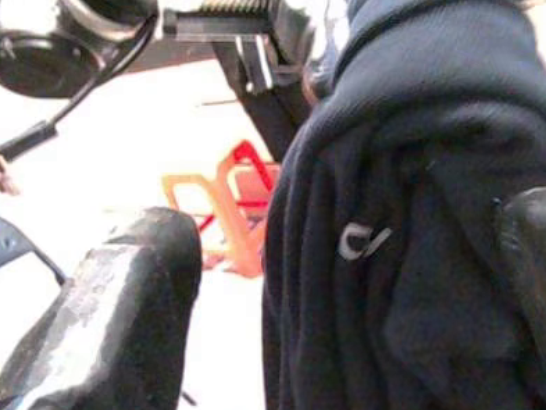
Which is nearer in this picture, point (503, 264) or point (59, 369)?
point (59, 369)

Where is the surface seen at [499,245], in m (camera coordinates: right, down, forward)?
(0.040, 0.007, 0.096)

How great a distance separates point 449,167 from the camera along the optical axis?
3.93 inches

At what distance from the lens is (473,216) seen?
9.9 cm

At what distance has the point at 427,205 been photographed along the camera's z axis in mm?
106

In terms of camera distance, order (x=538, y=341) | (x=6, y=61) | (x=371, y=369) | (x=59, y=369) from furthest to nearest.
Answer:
(x=6, y=61), (x=371, y=369), (x=538, y=341), (x=59, y=369)

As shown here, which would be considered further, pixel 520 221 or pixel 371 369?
pixel 371 369

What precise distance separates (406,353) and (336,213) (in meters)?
0.033

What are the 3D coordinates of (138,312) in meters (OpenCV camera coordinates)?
(-0.016, 0.013, 0.066)

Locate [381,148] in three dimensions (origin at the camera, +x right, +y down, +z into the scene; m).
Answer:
(0.021, -0.011, 0.110)

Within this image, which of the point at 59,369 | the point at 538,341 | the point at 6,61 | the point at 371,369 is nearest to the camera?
the point at 59,369

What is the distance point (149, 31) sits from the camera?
329 millimetres

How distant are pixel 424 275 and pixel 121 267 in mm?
61

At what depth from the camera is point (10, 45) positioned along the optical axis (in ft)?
1.084

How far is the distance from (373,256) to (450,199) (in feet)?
0.077

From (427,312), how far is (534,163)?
0.035m

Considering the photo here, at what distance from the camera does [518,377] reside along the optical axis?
10.2 centimetres

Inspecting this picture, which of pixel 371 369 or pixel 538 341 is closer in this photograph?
pixel 538 341

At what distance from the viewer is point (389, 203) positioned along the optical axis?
0.363 feet

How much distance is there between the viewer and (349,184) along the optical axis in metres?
0.111

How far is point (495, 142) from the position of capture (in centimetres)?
9.9

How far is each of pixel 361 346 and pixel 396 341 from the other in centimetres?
1.4

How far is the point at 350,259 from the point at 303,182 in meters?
0.020
